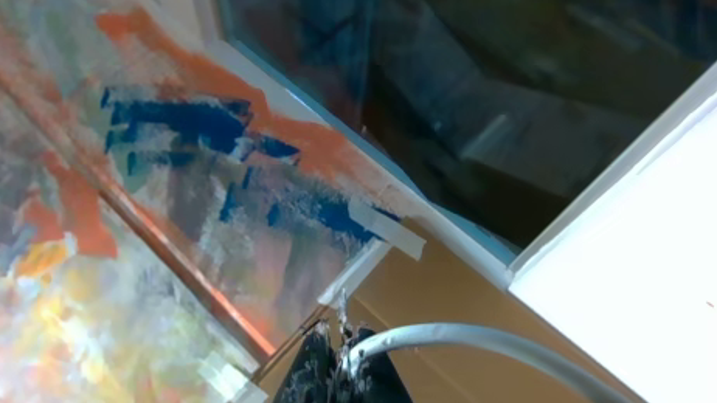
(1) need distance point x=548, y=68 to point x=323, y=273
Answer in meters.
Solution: 0.828 meters
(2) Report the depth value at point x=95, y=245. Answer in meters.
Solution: 1.045 meters
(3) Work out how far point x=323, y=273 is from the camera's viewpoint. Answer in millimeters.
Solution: 1049 millimeters
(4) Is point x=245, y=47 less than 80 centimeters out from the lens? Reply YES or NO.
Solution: NO
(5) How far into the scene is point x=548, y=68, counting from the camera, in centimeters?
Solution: 136.1 centimeters
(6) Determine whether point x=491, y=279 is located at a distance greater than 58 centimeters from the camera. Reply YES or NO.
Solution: YES
